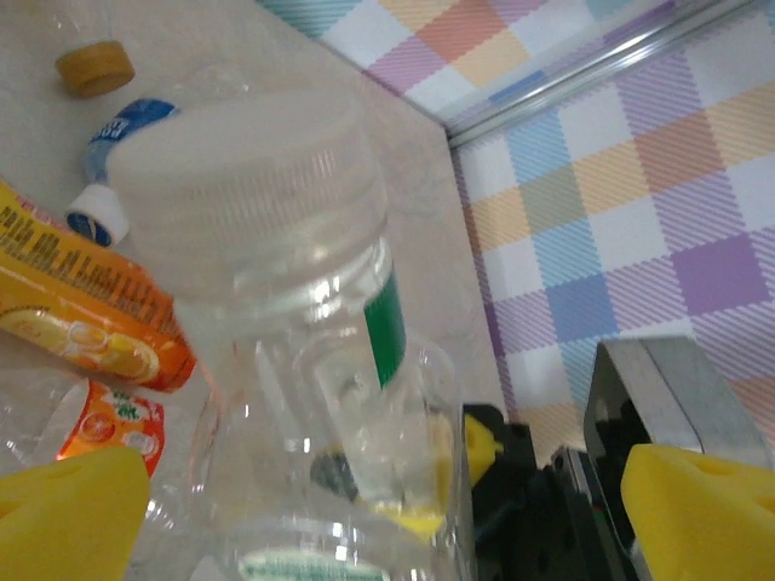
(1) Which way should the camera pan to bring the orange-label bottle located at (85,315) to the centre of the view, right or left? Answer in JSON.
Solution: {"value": "left"}
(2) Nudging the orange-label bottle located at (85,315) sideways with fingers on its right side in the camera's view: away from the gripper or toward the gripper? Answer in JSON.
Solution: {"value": "away from the gripper"}
